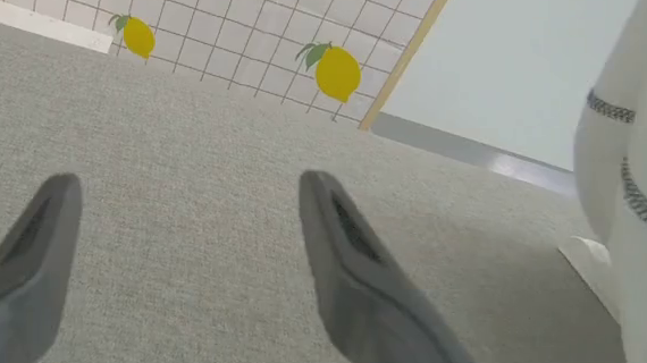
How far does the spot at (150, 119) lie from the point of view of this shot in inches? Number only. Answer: 12.8
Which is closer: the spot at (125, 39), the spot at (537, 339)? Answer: spot at (537, 339)
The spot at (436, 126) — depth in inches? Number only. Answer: 50.4
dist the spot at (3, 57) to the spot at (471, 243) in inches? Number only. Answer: 12.4
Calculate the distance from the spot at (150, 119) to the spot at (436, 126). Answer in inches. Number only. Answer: 39.9
